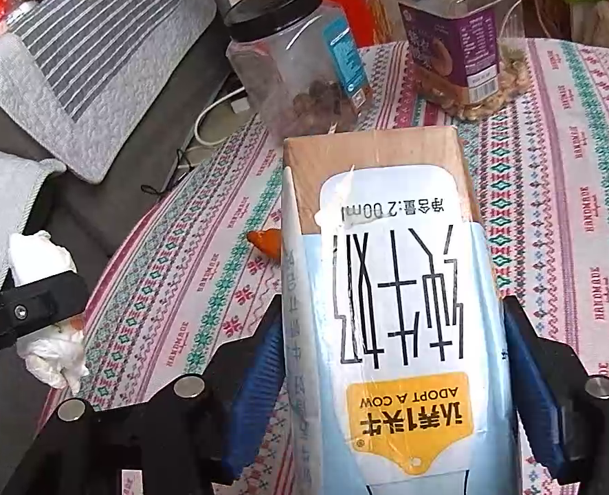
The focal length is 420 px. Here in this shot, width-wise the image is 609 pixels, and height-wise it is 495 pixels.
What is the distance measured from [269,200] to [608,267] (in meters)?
0.303

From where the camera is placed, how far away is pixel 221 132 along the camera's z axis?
3.457 ft

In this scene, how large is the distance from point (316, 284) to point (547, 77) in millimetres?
400

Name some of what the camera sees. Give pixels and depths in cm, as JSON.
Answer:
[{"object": "upside-down blue-and-white milk carton", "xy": [399, 356], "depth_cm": 9.0}]

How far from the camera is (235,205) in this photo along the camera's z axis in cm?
42.3

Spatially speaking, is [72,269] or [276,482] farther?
[276,482]

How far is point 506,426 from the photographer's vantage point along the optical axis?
0.083m

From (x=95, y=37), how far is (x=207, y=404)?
83.4 centimetres

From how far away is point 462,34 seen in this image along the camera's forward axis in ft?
0.962

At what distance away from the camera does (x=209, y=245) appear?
0.399 m

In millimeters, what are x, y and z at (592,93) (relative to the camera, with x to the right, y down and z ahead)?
(272, -146, 316)

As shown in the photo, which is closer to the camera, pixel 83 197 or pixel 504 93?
pixel 504 93

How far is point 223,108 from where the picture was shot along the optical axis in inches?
44.04

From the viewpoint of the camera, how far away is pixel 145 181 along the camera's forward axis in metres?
0.852

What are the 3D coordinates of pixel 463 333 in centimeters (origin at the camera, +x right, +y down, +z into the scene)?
(3.5, 2.0, 8.9)

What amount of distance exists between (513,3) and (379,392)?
0.352 metres

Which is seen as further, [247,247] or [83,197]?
[83,197]

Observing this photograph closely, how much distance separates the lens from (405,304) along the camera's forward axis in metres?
0.094
